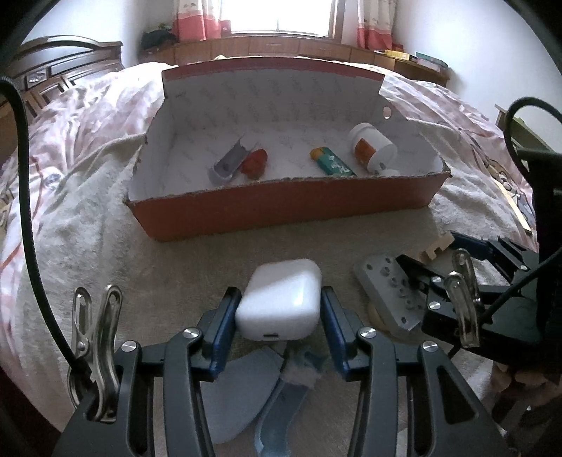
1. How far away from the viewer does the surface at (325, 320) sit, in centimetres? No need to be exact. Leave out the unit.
10
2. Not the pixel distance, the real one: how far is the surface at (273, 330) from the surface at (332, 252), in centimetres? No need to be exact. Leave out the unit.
9
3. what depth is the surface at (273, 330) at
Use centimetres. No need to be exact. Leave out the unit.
10
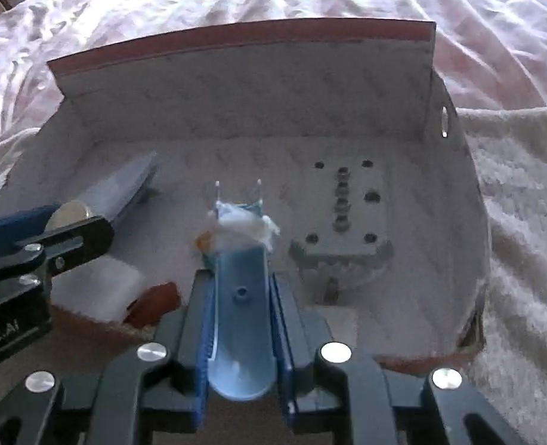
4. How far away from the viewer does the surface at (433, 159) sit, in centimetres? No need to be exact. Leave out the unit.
21
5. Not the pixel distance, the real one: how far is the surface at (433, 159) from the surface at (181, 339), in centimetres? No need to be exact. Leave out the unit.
19
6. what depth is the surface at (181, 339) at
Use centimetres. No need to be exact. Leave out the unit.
8
